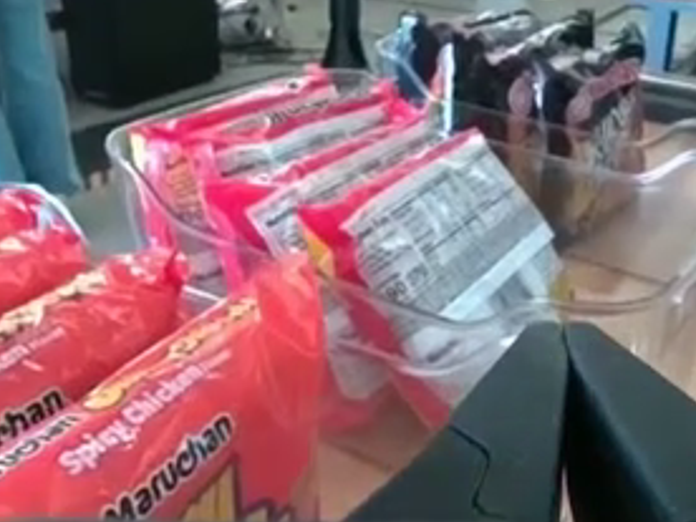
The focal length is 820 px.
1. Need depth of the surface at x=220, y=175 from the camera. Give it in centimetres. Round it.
37 centimetres
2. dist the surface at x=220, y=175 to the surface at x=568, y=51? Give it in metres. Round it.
0.27 metres
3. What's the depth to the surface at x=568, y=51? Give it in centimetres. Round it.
52 centimetres
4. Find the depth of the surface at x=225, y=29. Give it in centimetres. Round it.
432 centimetres
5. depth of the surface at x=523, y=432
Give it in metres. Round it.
0.07 metres
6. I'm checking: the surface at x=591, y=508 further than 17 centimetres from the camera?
nope
